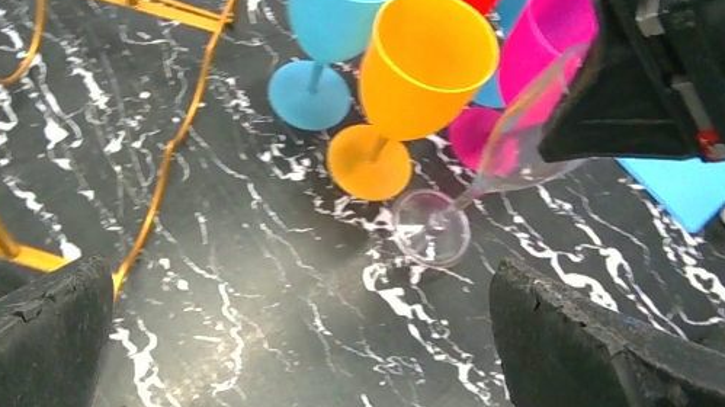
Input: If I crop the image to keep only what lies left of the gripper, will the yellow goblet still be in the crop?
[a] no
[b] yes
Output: a
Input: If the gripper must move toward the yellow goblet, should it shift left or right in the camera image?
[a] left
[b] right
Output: b
